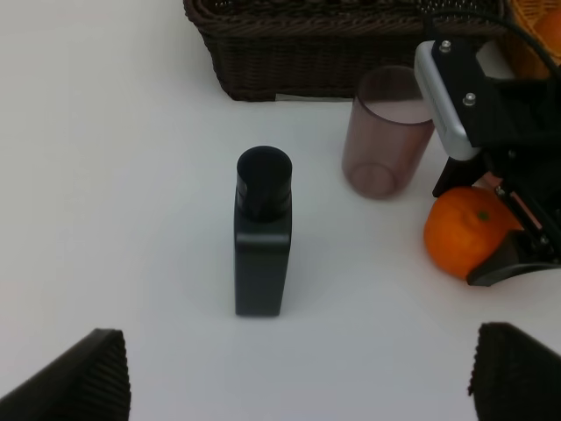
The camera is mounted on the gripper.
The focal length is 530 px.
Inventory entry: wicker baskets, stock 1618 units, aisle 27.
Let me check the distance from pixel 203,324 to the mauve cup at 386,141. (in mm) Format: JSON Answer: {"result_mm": 191}
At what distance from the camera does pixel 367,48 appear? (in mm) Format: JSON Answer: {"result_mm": 475}
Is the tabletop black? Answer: No, the tabletop is white.
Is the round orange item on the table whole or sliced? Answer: It looks whole.
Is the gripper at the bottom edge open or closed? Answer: It's open.
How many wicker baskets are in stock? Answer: There are 1618 units in stock.
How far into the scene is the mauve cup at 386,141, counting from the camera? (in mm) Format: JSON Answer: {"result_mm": 399}
